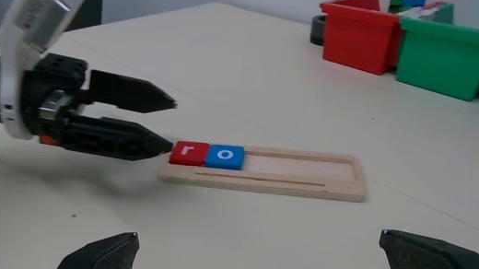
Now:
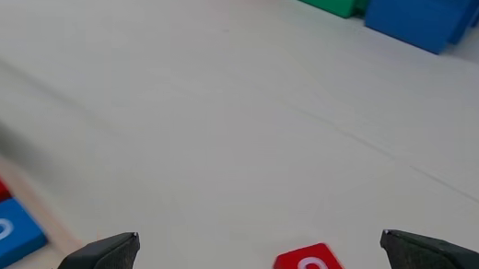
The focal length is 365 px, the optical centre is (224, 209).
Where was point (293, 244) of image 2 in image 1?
out of view
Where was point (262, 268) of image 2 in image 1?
out of view
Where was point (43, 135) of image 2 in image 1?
[197, 246]
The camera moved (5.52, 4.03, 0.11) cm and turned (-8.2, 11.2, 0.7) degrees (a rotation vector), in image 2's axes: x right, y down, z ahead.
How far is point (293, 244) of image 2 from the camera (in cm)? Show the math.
Same point in image 1: out of view, so can't triangulate
Estimated depth ≈ 21.8 cm
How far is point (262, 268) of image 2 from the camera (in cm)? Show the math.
Same point in image 1: out of view, so can't triangulate
Estimated depth ≈ 20.3 cm
